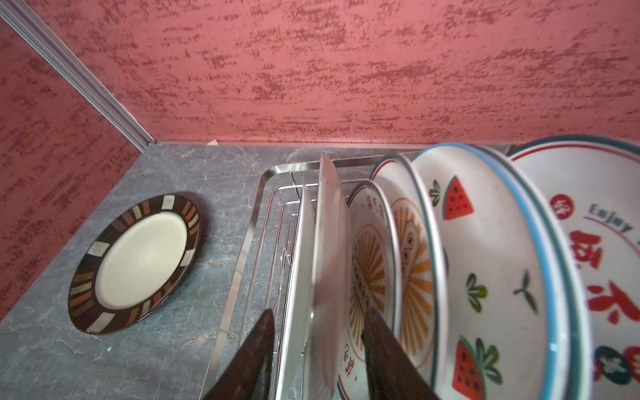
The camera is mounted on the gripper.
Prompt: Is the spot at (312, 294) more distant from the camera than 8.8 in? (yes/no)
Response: No

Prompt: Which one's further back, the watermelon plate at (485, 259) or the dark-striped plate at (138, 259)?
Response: The dark-striped plate

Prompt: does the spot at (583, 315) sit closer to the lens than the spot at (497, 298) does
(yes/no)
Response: Yes

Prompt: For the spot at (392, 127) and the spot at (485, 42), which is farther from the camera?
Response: The spot at (392, 127)

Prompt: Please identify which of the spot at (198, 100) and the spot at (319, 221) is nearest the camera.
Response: The spot at (319, 221)

